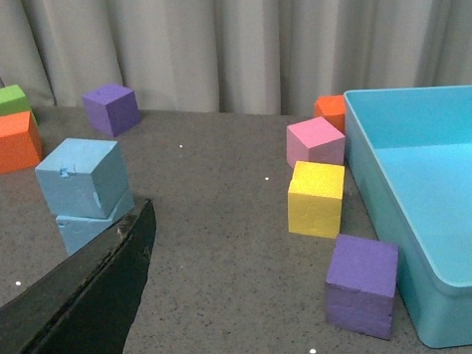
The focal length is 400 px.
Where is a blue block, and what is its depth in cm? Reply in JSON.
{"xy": [83, 176], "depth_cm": 37.2}
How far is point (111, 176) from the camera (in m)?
0.404
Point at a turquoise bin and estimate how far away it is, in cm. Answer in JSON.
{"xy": [432, 151], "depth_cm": 60.0}
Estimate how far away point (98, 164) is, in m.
0.381
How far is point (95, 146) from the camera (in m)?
0.406
